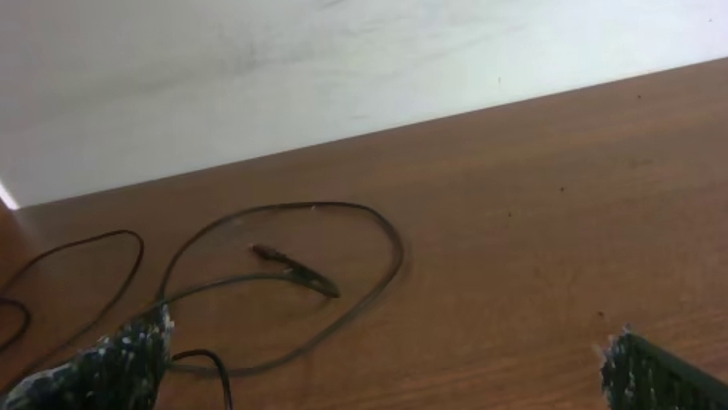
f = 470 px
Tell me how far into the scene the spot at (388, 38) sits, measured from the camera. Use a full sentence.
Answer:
The distance between the lens and the spot at (388, 38) is 57.0cm.
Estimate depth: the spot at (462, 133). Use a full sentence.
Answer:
Along the camera's viewing axis, the spot at (462, 133) is 56.4cm out.
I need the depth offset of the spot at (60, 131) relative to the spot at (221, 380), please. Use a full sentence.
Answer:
Along the depth axis, the spot at (60, 131) lies beyond the spot at (221, 380) by 31.6cm.
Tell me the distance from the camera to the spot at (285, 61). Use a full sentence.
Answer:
The image puts the spot at (285, 61) at a depth of 58.8cm.
